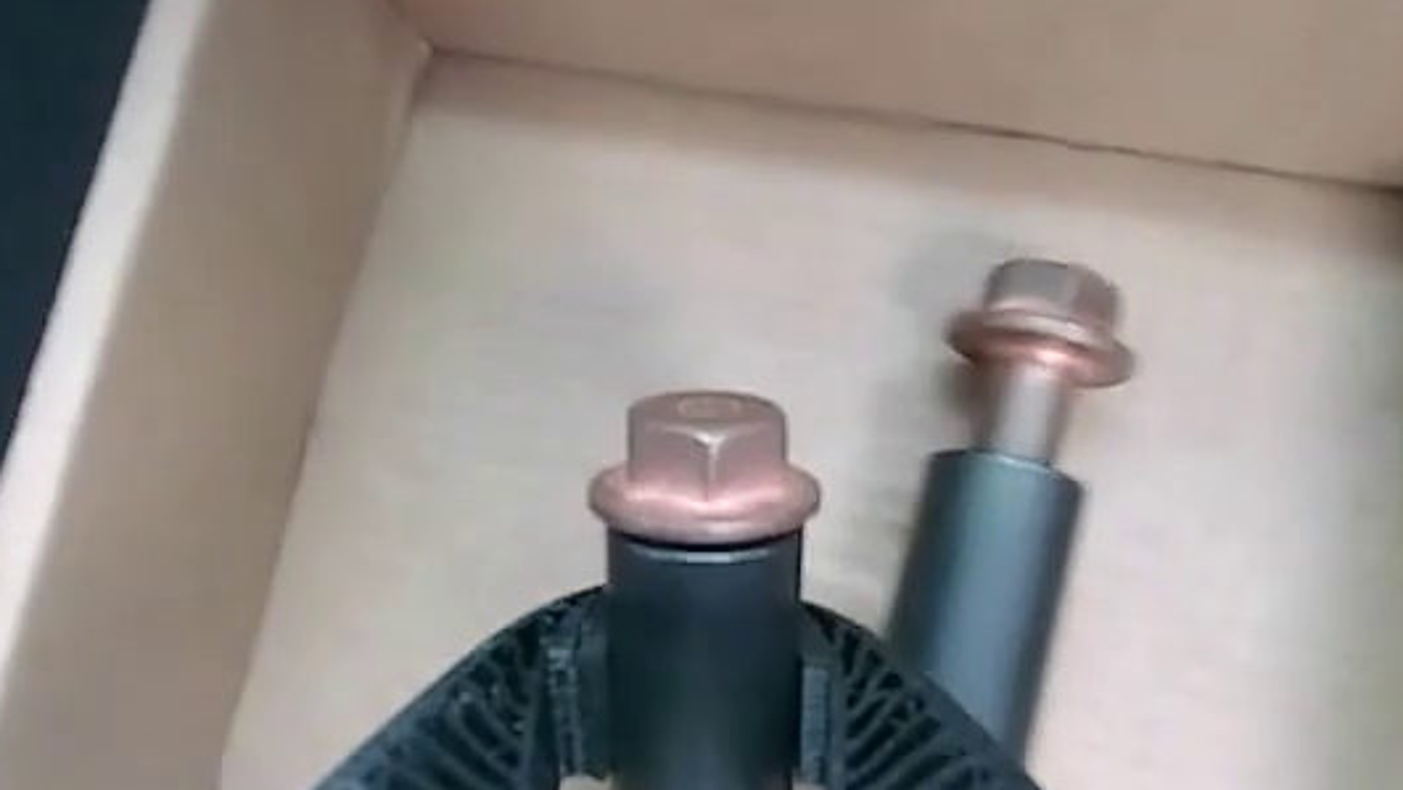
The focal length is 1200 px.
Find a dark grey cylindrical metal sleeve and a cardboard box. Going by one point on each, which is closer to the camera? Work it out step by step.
Dark grey cylindrical metal sleeve: at (978, 593), depth ≈ 13.1 cm
Cardboard box: at (513, 130), depth ≈ 16.6 cm
Depths: 13.1 < 16.6
Closer to the camera: dark grey cylindrical metal sleeve
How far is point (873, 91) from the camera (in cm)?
15.3
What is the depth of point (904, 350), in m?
0.15
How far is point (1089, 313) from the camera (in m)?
0.13
